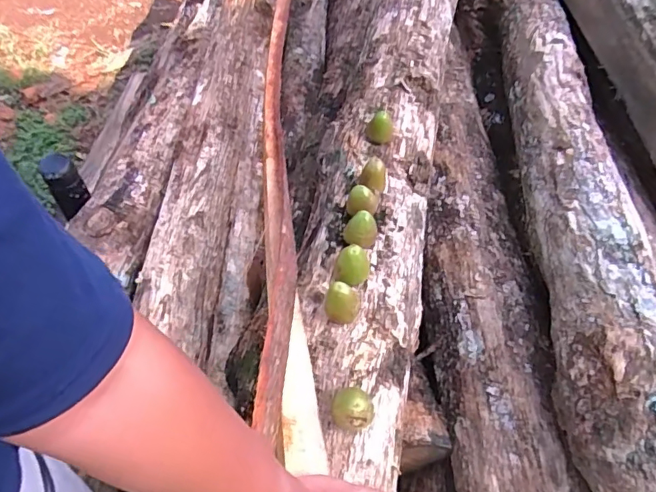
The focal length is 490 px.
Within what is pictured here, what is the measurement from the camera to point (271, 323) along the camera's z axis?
578 mm

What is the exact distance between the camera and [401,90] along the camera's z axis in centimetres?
86.1

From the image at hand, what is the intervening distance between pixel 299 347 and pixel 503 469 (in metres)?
0.31

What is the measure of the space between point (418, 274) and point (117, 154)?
0.75 metres

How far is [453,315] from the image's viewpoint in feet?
2.55

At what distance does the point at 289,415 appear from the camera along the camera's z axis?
0.54 meters

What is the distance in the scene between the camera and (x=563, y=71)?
911 millimetres

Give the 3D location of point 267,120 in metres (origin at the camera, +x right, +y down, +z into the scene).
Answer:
(-0.107, -0.221, 0.870)

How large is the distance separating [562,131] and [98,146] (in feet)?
6.09

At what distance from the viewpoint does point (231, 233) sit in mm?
962

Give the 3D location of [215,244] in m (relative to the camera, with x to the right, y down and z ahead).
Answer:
(-0.207, -0.003, 0.918)

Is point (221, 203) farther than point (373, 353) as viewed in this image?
Yes

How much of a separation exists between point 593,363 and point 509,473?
181 mm

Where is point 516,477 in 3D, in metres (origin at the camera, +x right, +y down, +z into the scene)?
(0.242, 0.297, 0.622)

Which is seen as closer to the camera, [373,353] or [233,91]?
[373,353]

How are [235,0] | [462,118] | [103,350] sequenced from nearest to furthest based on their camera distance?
[103,350], [462,118], [235,0]

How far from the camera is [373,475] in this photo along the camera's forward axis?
21.34 inches

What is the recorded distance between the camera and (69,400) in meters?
0.27

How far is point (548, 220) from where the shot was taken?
2.463 ft

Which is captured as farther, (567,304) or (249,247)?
(249,247)

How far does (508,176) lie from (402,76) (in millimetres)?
377

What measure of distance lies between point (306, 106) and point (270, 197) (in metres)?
0.52

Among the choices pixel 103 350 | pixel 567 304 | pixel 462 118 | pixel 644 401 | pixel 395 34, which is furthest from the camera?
pixel 462 118
